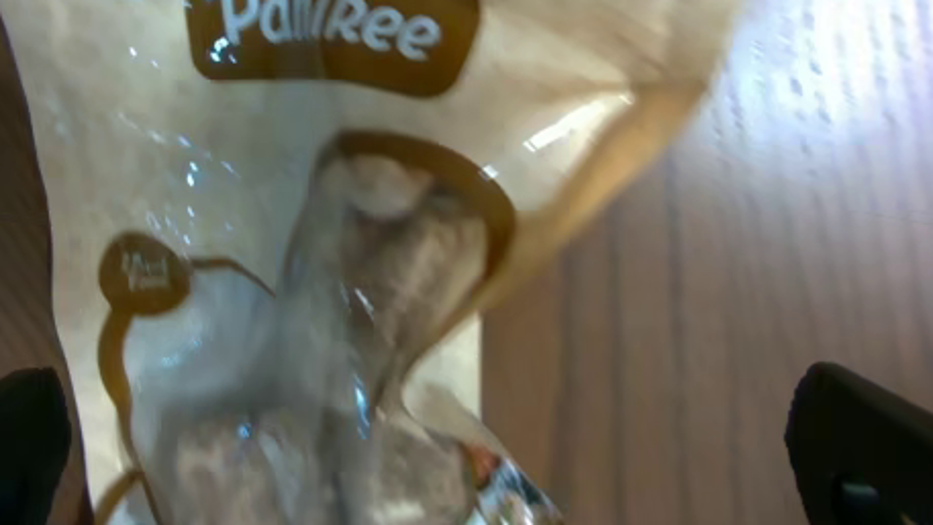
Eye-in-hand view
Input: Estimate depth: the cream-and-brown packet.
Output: 12.4 cm
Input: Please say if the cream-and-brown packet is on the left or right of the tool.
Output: left
